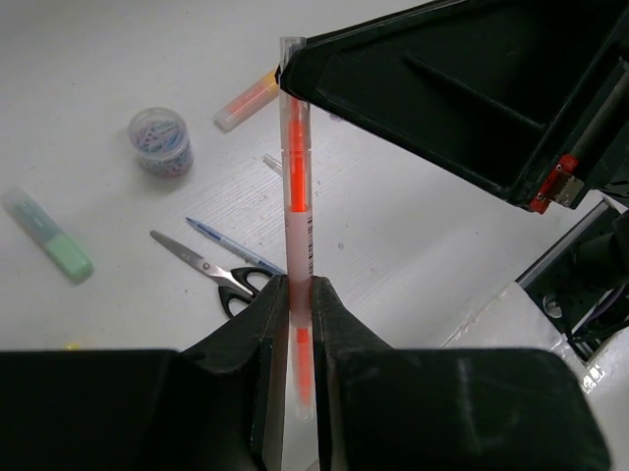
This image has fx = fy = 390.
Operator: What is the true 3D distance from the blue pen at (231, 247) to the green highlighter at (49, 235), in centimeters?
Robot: Taking depth into account, the blue pen at (231, 247) and the green highlighter at (49, 235) are 17.9 centimeters apart.
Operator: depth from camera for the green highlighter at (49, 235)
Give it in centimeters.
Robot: In this image, the depth of the green highlighter at (49, 235) is roughly 38.0 centimeters.
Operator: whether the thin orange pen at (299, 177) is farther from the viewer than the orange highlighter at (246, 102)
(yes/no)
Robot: no
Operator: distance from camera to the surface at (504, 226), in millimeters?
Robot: Relative to the camera, the surface at (504, 226) sits at a depth of 493 millimeters.
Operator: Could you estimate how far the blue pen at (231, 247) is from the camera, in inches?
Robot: The z-distance from the camera to the blue pen at (231, 247) is 16.6 inches.
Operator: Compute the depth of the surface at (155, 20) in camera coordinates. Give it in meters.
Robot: The estimated depth of the surface at (155, 20) from the camera is 0.493 meters.
